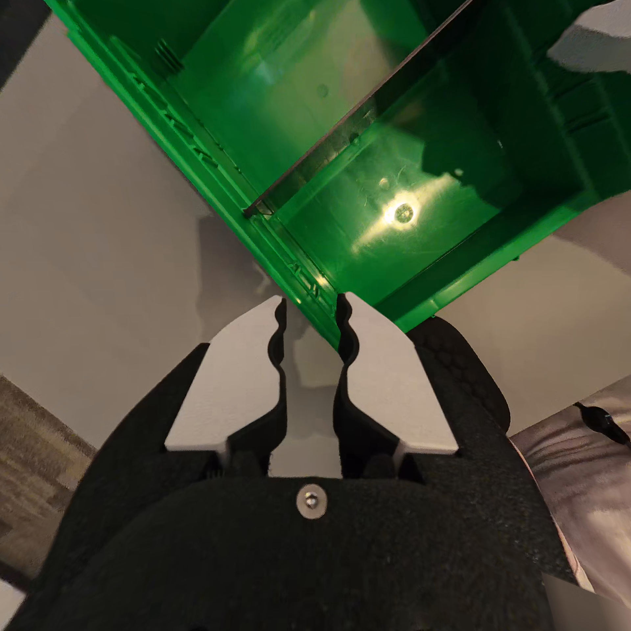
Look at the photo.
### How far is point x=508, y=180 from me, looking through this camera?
0.23 metres

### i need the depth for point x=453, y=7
0.18 metres

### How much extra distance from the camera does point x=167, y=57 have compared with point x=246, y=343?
0.11 metres

